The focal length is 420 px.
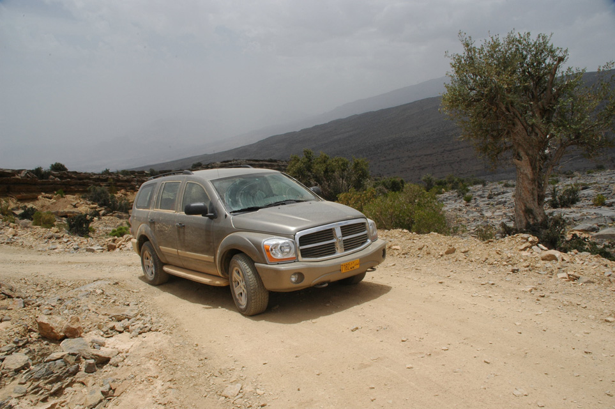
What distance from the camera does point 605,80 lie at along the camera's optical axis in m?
14.9

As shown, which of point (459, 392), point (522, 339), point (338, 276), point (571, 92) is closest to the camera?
point (459, 392)

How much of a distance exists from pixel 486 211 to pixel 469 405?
22820 millimetres

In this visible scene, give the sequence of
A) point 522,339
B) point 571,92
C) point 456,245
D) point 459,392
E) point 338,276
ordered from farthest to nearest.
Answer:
point 571,92
point 456,245
point 338,276
point 522,339
point 459,392

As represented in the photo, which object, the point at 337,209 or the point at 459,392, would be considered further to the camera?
the point at 337,209

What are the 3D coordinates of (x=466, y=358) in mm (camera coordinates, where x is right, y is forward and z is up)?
(1510, 4020, -1465)

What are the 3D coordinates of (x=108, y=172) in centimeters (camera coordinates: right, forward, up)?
(-2176, 4622, 352)

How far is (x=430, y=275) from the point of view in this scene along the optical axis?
7.27 metres

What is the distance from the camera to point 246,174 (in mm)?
6828

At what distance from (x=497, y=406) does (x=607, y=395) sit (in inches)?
36.3

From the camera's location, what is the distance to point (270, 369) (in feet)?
13.5

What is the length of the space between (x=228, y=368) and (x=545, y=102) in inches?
545

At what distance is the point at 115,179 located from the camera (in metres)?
40.0

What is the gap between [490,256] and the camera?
7875mm

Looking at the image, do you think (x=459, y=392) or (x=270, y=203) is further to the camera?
(x=270, y=203)

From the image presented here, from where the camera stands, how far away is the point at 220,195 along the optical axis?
6.30 meters

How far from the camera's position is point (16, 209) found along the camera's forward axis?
26.9 metres

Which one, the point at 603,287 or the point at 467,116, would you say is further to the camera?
the point at 467,116

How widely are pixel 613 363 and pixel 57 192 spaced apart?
121ft

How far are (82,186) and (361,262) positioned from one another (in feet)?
121

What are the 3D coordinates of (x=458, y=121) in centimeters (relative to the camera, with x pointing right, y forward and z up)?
(561, 1569, 307)

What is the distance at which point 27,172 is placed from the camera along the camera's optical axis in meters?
34.8

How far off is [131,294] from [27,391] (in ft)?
12.1
